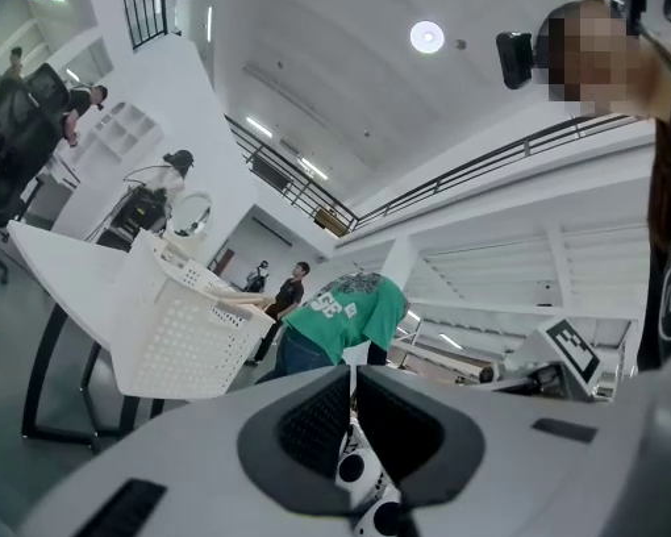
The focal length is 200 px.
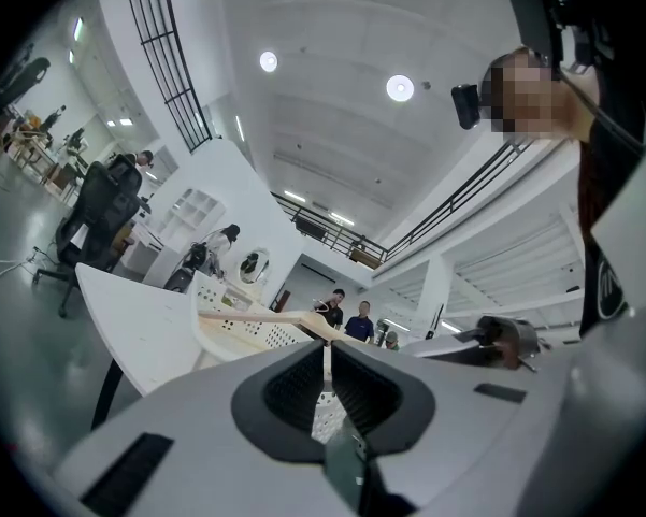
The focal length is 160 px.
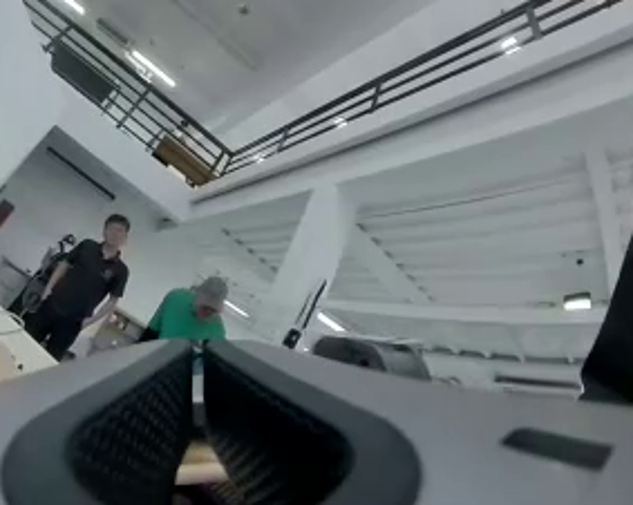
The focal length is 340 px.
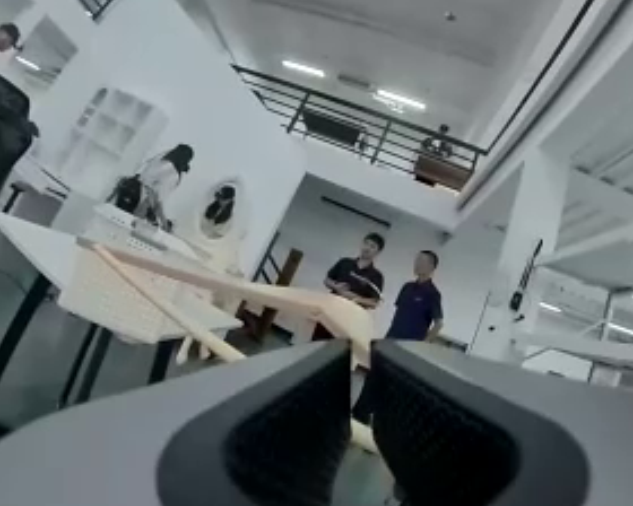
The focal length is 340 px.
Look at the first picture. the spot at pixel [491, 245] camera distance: 2.0 m
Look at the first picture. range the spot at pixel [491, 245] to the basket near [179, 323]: 2.7 m
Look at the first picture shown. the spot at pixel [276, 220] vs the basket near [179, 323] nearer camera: the basket near [179, 323]
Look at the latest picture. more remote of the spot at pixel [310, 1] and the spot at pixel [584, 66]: the spot at pixel [310, 1]
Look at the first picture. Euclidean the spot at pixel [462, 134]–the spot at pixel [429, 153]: 1.0 m
